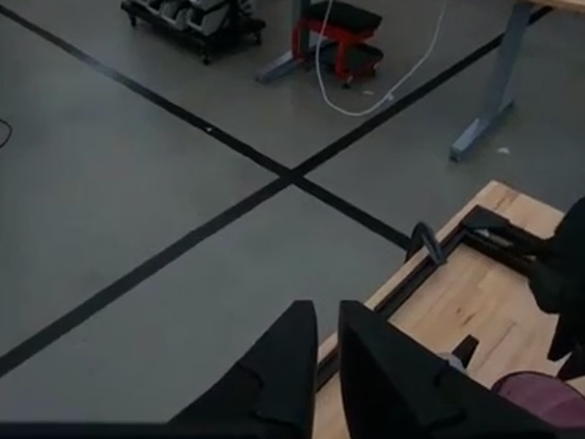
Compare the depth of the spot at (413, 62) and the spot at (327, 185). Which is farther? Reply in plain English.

Of the spot at (413, 62) and the spot at (327, 185), the more remote from the camera is the spot at (413, 62).

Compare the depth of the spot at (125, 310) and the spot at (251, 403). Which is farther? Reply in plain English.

Of the spot at (125, 310) and the spot at (251, 403), the more remote from the camera is the spot at (125, 310).

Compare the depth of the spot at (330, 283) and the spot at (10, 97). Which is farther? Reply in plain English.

Of the spot at (330, 283) and the spot at (10, 97), the more remote from the camera is the spot at (10, 97).

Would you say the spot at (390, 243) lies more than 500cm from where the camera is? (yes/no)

no

